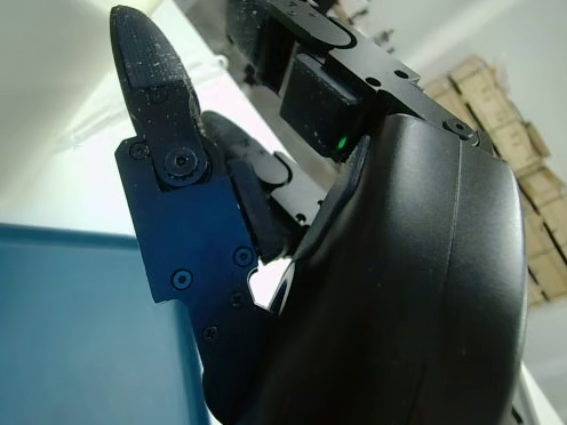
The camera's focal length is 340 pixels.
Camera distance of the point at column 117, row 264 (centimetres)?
24.0
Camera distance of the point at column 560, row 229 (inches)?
90.9
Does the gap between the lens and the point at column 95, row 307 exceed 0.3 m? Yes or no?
No
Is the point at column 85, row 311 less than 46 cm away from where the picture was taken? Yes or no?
Yes
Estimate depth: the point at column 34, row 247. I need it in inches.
8.2
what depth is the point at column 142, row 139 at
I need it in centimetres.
7.5
